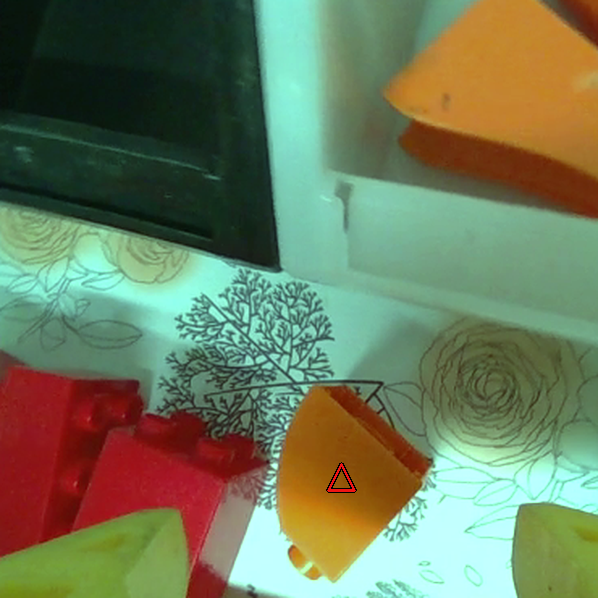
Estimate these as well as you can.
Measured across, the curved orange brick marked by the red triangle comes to 3.6cm.
